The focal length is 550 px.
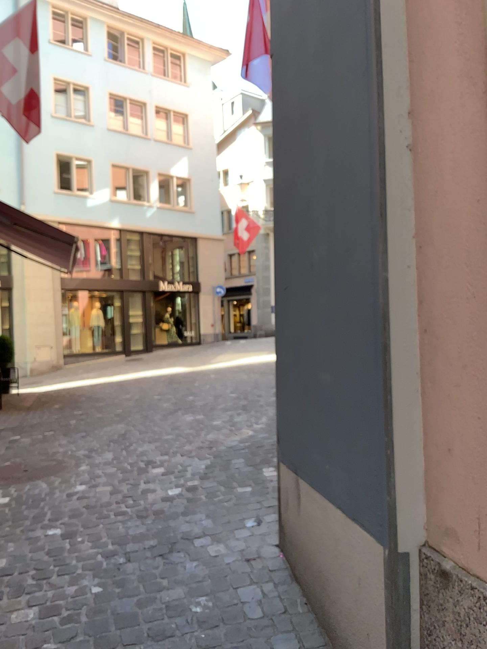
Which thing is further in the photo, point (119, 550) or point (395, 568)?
point (119, 550)

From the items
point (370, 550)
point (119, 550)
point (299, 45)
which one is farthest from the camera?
point (119, 550)

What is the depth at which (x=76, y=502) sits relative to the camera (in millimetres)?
3418

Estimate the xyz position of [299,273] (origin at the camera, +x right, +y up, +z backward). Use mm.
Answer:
(221, 197, -2211)

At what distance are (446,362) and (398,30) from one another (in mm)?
949

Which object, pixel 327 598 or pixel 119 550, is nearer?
pixel 327 598

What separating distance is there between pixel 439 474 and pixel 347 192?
0.88m

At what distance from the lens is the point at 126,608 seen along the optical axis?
7.26 ft

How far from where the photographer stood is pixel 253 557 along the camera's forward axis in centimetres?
254

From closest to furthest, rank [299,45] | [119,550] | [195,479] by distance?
[299,45]
[119,550]
[195,479]

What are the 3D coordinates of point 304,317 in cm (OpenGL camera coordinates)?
(24, 2, -218)

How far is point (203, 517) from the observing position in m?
3.01

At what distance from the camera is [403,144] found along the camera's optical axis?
5.11 ft

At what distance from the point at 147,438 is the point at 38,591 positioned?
250cm

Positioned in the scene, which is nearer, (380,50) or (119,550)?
(380,50)

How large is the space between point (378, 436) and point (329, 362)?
1.31ft

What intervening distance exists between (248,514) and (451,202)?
84.8 inches

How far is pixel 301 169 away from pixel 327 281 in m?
0.51

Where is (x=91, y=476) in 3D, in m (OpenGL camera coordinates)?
(-1.09, -1.10, -3.90)

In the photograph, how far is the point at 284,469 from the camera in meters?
2.51

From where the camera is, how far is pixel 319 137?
1962mm

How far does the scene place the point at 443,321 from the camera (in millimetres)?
1431

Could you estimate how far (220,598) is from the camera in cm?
225
